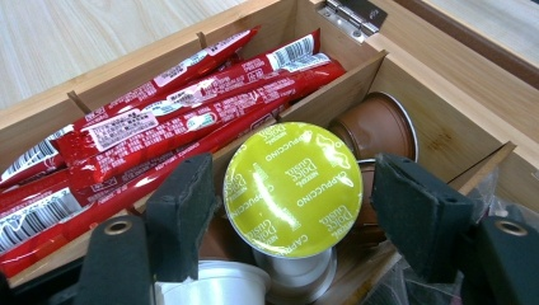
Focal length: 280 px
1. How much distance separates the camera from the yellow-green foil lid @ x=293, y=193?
0.10 metres.
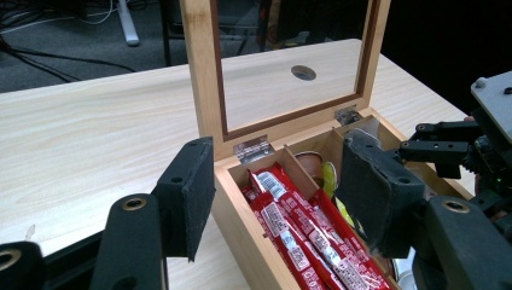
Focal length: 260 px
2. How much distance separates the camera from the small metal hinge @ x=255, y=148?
0.26 metres.
